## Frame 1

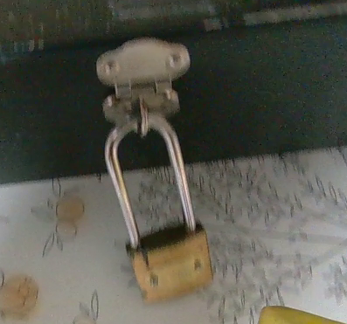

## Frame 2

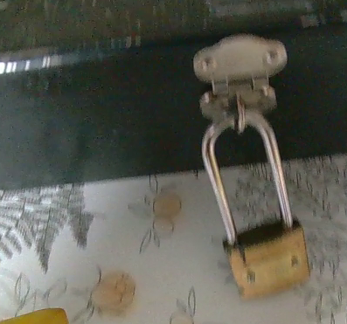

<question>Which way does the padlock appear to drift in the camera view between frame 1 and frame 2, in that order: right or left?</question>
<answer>right</answer>
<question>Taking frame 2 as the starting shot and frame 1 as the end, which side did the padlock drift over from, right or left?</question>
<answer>right</answer>
